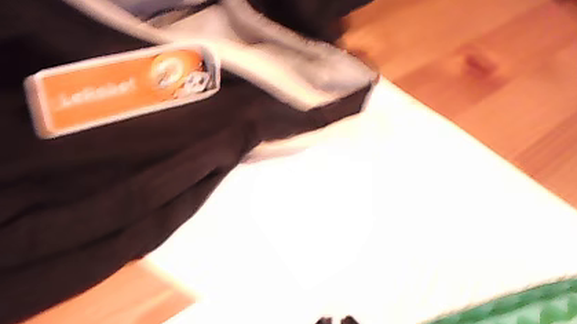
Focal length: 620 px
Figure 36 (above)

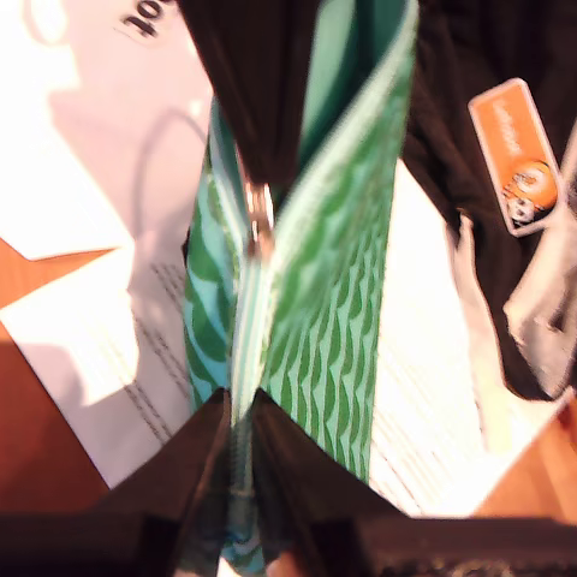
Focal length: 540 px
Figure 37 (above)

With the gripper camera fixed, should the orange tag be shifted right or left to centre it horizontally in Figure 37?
left
